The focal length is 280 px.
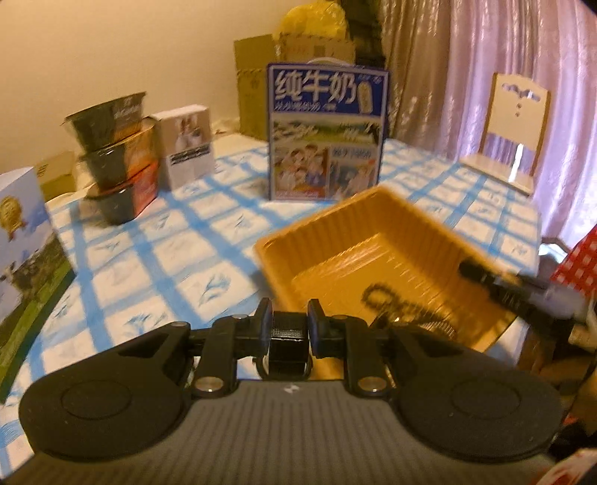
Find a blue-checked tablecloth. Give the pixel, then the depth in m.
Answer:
(157, 239), 0.457 m

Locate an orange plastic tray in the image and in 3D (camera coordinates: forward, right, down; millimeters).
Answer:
(284, 257), at (370, -8, 28)

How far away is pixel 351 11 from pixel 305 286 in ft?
5.775

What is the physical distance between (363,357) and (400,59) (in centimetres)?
203.9

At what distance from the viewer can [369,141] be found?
0.497 m

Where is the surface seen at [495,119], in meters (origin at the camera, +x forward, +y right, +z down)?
(1.133, 1.146, -0.656)

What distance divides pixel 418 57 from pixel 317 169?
1550 mm

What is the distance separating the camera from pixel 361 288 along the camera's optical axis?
349 millimetres

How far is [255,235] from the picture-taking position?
0.469 meters

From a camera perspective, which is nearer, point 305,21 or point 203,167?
point 203,167

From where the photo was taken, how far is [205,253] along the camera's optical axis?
42.7cm

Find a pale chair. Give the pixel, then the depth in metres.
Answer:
(515, 131), 1.062 metres

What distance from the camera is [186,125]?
579 millimetres

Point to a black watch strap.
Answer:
(286,338)

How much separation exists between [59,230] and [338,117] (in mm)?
653

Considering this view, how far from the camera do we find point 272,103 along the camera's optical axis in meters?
0.465

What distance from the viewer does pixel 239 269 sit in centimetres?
39.5

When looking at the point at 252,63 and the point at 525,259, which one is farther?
the point at 252,63

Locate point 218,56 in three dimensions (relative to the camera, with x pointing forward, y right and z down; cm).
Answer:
(106.4, -33.5, -83.7)

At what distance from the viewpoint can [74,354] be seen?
0.248 meters

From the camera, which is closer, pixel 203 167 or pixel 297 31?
pixel 203 167
